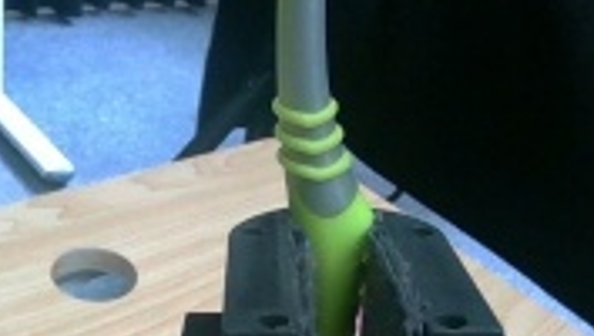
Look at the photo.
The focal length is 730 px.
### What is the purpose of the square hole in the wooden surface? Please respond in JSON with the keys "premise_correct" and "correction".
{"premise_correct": false, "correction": "The hole in the wooden surface is round, not square, and its purpose cannot be determined from the photo."}

### Which sits closer to the camera, point (x=88, y=277) or point (x=404, y=55), in this frame? Tell me briefly.
Point (x=88, y=277), by the look of it.

### please estimate depth for point (x=444, y=132)
Tell me briefly.
1.39 meters.

### how far away is point (x=444, y=132) from the point at (x=310, y=52)
Tell me briefly.
Roughly 1.32 meters.

### Depth to the point at (x=310, y=52), please. Tell me briefly.
Estimated at 0.10 meters.

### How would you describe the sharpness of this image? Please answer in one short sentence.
The image is rather soft and blurry, with little fine detail.

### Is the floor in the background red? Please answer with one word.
No

